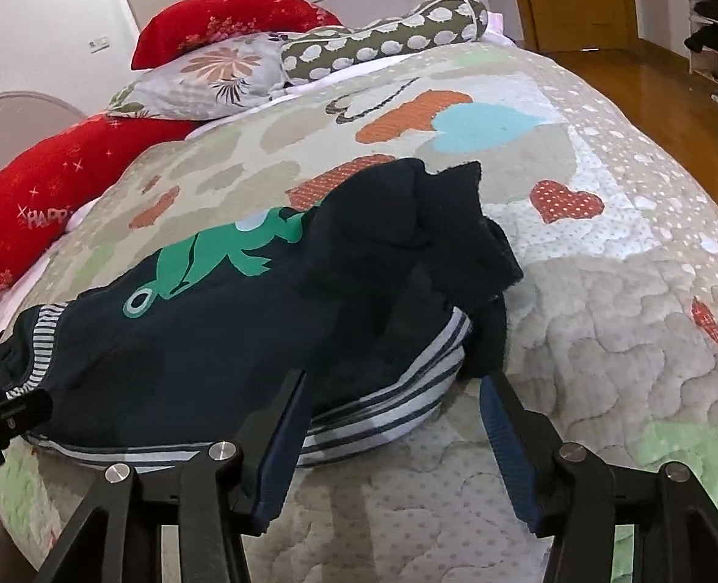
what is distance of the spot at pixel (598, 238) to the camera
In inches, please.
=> It's about 6.3 in away.
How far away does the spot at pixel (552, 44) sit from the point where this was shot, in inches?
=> Maybe 78.1 in.
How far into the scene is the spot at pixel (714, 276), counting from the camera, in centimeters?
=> Its depth is about 12.0 cm.
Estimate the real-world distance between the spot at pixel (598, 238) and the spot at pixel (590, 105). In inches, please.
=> About 7.9 in apart.
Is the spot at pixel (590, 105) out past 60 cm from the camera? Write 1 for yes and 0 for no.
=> 0
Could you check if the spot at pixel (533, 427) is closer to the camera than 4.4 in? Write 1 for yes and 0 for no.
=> 1
